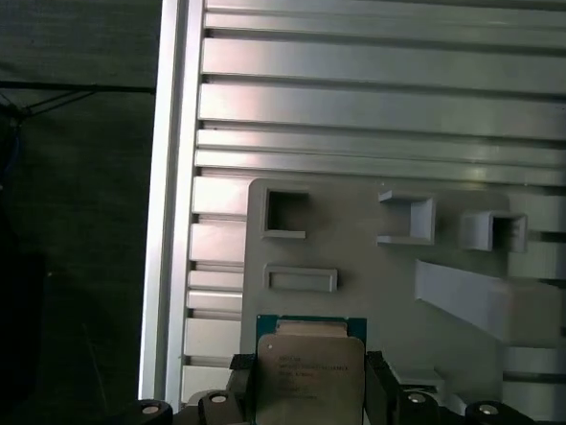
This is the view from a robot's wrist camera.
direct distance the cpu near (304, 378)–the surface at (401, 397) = 0.05 metres
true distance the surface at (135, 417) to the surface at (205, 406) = 0.02 metres
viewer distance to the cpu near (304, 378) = 0.15 metres
